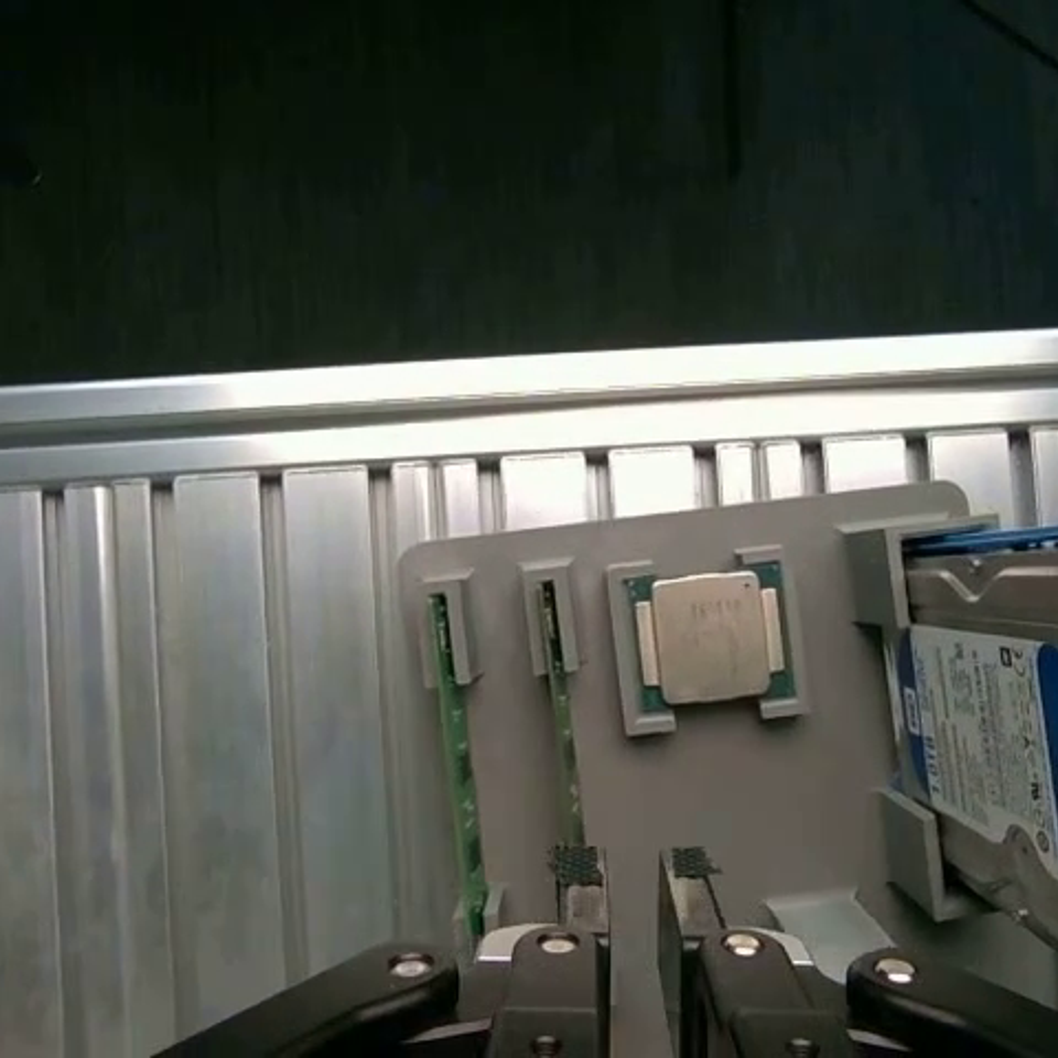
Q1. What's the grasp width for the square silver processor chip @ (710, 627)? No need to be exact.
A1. 4 centimetres.

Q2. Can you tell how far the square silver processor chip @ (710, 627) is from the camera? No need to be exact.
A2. 29 centimetres.

